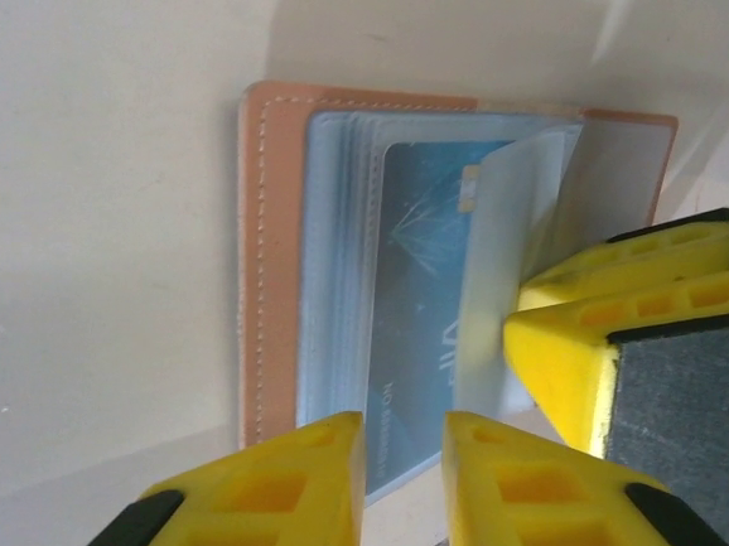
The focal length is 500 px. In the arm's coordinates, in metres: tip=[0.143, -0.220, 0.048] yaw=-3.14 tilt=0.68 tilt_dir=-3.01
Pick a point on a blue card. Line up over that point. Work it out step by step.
Blue card: at (420, 290)
Going straight down, the gripper lands at: (334, 376)
Error right in the picture ≈ 0.023 m
Error up in the picture ≈ 0.016 m
Picture right, in the arm's axes = (cos(yaw), sin(yaw)) = (cos(-3.14), sin(-3.14)) = (-1.000, -0.002)
Picture up, in the arm's axes = (-sin(yaw), cos(yaw)) = (0.002, -1.000)
Move = error right · picture right + error up · picture up = 0.023 · (-1.000, -0.002) + 0.016 · (0.002, -1.000) = (-0.023, -0.016) m
Target = tip + move = (0.143, -0.220) + (-0.023, -0.016) = (0.120, -0.236) m
Distance to move = √((-0.023)² + (-0.016)²) = 0.028 m
Already lined up (within 0.02 m)? 0.028 ≥ 0.02, so no
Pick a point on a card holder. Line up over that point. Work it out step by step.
Card holder: at (261, 265)
Going straight down, the gripper lands at: (334, 376)
Error right in the picture ≈ -0.011 m
Error up in the picture ≈ 0.028 m
Picture right, in the arm's axes = (cos(yaw), sin(yaw)) = (cos(-3.14), sin(-3.14)) = (-1.000, -0.002)
Picture up, in the arm's axes = (-sin(yaw), cos(yaw)) = (0.002, -1.000)
Move = error right · picture right + error up · picture up = -0.011 · (-1.000, -0.002) + 0.028 · (0.002, -1.000) = (0.011, -0.028) m
Target = tip + move = (0.143, -0.220) + (0.011, -0.028) = (0.154, -0.248) m
Distance to move = √(0.011² + (-0.028)²) = 0.030 m
Already lined up (within 0.02 m)? 0.030 ≥ 0.02, so no
